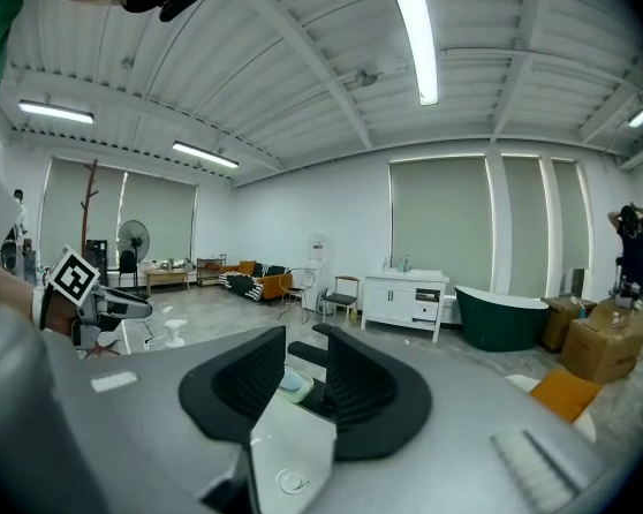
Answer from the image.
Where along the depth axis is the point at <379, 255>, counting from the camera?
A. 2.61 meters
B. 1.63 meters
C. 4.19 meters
A.
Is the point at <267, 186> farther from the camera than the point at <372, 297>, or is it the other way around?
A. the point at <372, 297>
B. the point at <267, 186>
B.
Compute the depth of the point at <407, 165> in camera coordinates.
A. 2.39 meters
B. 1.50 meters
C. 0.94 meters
A.
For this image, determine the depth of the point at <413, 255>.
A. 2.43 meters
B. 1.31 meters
A.
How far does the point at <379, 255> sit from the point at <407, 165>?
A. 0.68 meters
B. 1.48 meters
B.
